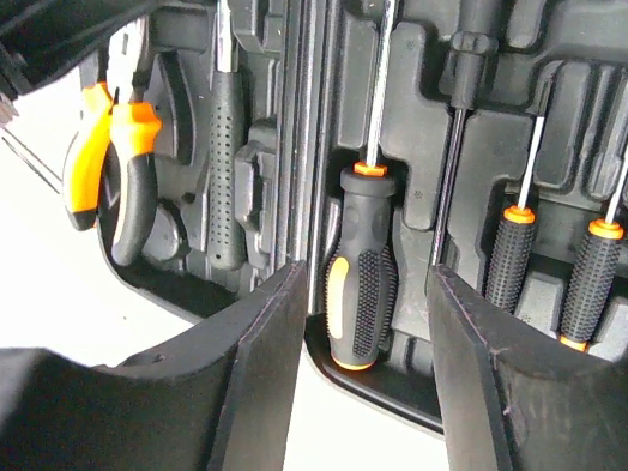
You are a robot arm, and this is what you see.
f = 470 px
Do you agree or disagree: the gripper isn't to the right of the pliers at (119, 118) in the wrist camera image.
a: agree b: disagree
b

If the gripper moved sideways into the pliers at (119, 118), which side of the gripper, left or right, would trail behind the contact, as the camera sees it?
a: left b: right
b

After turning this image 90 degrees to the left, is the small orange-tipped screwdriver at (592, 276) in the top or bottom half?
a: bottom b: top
b

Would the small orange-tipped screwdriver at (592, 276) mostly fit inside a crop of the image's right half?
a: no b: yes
b

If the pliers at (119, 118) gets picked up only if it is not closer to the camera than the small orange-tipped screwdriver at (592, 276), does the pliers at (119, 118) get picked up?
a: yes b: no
a

